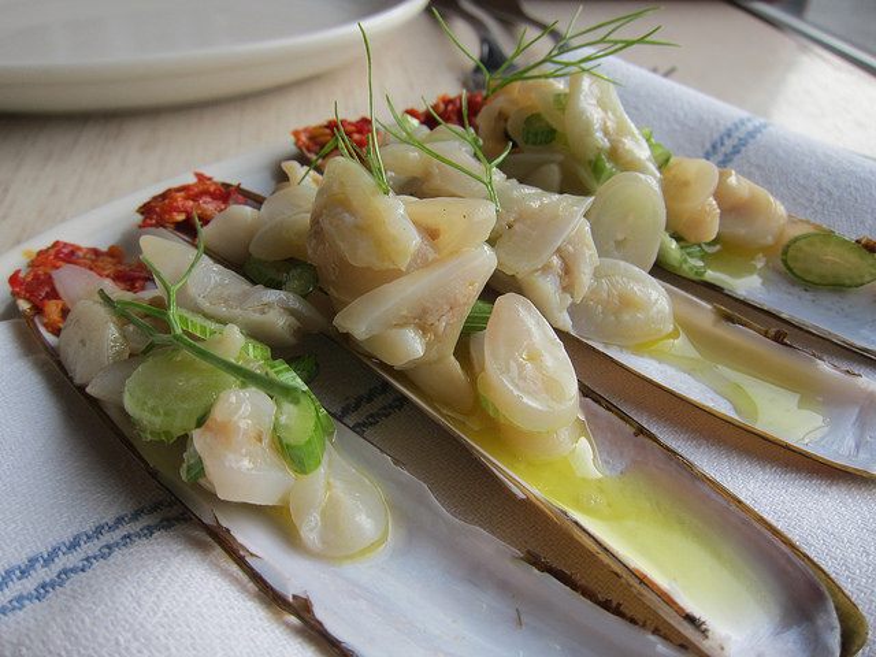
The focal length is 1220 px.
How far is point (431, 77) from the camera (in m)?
0.35
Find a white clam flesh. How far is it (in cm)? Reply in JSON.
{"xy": [233, 294], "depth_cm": 20.0}
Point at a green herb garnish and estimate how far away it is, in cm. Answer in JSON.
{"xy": [216, 363], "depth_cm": 16.9}
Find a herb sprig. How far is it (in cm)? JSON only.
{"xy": [561, 51], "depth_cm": 28.1}
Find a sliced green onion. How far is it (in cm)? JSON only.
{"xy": [300, 423], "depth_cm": 17.3}
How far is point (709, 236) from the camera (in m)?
0.24
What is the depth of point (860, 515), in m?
0.18
